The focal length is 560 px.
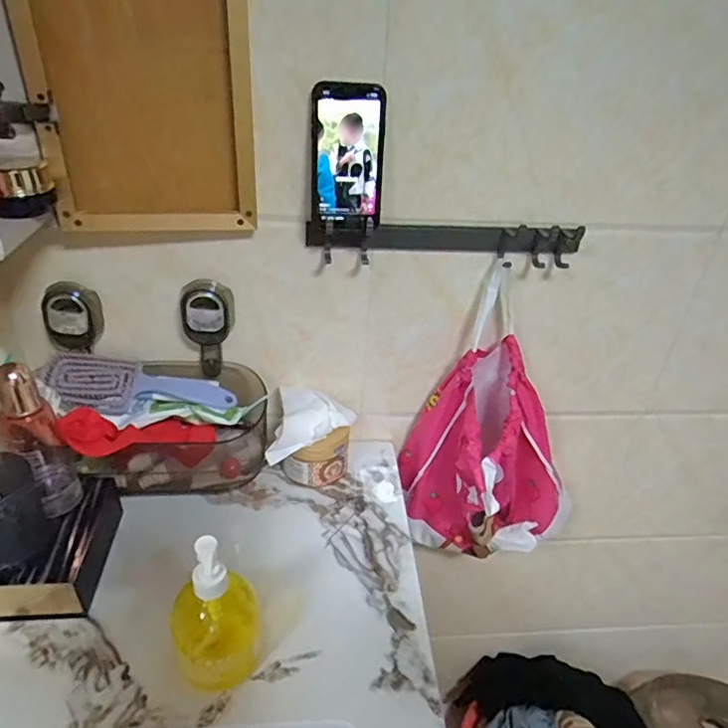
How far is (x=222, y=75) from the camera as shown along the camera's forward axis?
1.866ft

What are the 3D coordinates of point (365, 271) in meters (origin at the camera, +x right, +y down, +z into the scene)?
(0.002, -0.119, 0.713)

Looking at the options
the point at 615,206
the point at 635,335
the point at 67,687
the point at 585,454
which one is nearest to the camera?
the point at 67,687

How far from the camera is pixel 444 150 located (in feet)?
2.104

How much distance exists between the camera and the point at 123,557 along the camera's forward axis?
0.684m

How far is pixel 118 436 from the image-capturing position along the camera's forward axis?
67.6 cm

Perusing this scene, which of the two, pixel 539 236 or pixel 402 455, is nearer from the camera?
pixel 539 236

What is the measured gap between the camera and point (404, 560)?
69.5cm

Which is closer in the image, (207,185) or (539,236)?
(207,185)

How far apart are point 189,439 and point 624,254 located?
0.634 m

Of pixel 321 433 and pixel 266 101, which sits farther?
pixel 321 433

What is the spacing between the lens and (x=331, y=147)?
2.003 ft

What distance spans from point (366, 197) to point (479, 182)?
0.144m

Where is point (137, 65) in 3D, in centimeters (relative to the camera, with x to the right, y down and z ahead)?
(-23.2, -30.6, 57.1)

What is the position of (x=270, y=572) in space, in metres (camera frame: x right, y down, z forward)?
(-0.112, 0.248, 0.665)

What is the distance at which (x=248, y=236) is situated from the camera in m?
0.677

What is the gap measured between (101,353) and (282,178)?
1.103 ft

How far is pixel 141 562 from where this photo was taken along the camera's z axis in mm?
675

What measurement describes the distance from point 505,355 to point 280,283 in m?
0.334

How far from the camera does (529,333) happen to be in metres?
0.846

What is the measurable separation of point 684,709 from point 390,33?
157.5cm

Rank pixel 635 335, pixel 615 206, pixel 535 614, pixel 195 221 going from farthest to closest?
1. pixel 535 614
2. pixel 635 335
3. pixel 615 206
4. pixel 195 221

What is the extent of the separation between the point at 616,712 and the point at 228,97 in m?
1.459
